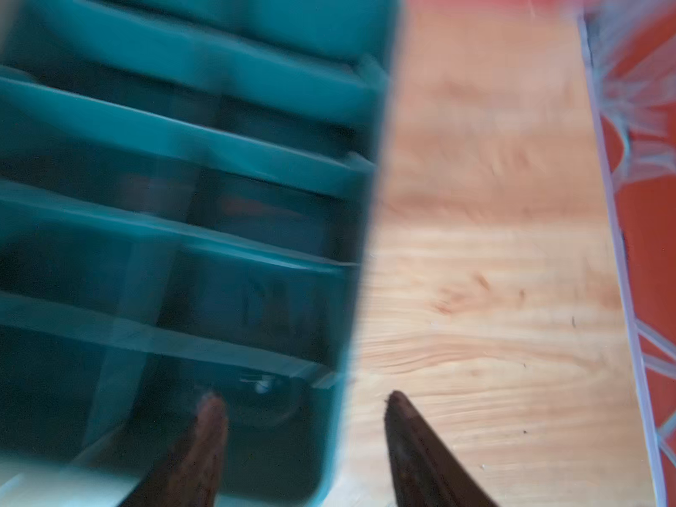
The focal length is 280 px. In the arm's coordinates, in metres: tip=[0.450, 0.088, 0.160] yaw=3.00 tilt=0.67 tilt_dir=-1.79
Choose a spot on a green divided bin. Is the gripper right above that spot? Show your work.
Green divided bin: at (219, 171)
Spot straight below the gripper: (293, 347)
Error right in the image: about -0.065 m
Error up in the image: about 0.139 m
Image right, in the arm's axes = (cos(yaw), sin(yaw)) = (cos(3.00), sin(3.00)) = (-0.990, 0.141)
Image up, in the arm's axes = (-sin(yaw), cos(yaw)) = (-0.141, -0.990)
Move = error right * image right + error up * image up = -0.065 * (-0.990, 0.141) + 0.139 * (-0.141, -0.990) = (0.045, -0.147) m
Goal = tip + move = (0.450, 0.088) + (0.045, -0.147) = (0.495, -0.059) m
Distance to move = sqrt(0.045^2 + (-0.147)^2) = 0.154 m
Lined up (within 0.02 m)? 0.154 >= 0.02, so no
